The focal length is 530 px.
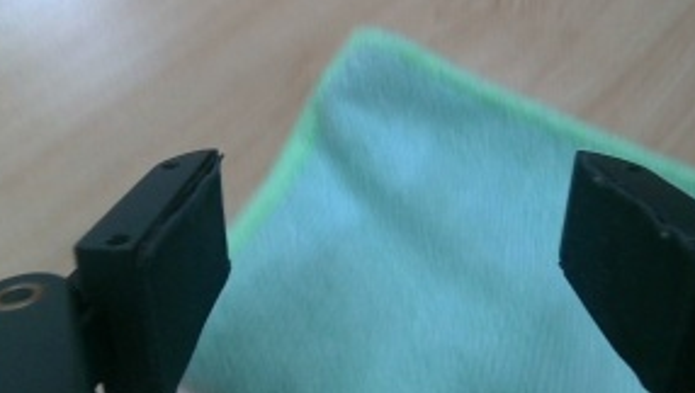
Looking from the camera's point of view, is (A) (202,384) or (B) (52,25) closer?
(A) (202,384)

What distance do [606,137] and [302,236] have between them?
0.114 metres

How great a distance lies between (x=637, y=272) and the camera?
0.082 metres

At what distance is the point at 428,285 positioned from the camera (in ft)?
0.512

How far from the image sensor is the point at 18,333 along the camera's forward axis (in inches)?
2.55

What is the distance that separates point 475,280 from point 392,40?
0.098 metres

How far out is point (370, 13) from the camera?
207mm

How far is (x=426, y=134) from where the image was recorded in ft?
0.594

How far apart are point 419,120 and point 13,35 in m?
0.148

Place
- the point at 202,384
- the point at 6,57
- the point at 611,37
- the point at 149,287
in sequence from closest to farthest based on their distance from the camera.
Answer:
the point at 149,287 < the point at 202,384 < the point at 6,57 < the point at 611,37

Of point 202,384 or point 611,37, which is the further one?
point 611,37

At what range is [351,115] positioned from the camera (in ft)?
0.600

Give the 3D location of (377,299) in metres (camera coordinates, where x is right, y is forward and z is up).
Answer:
(0.009, 0.153, -0.030)

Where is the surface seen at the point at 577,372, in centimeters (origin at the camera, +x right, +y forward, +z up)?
(6.4, 14.6, -4.9)

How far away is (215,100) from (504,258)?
0.109 meters

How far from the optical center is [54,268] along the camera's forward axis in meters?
0.152

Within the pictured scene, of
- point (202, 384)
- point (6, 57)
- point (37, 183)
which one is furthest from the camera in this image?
point (6, 57)

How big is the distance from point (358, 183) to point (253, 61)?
0.202 ft

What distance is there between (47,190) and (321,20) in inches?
4.44

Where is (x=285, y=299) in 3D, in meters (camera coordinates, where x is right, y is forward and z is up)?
(-0.018, 0.151, -0.029)

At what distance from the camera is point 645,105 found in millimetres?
193

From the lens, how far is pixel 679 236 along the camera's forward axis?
73mm
